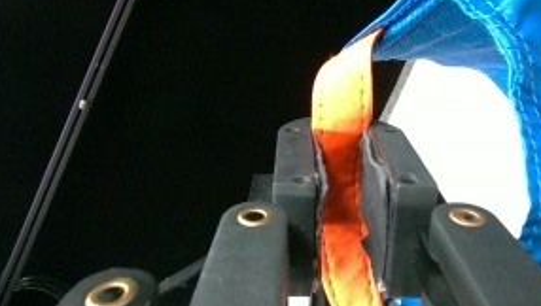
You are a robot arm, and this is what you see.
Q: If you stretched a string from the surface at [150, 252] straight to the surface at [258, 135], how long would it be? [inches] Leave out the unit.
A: 19.1
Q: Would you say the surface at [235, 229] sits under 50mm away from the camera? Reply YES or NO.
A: NO
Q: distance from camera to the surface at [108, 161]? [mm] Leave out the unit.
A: 1159
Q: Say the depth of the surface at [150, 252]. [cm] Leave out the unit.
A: 129.6
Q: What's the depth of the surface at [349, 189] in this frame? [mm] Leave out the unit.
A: 117
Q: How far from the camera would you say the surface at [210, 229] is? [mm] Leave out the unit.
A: 1319
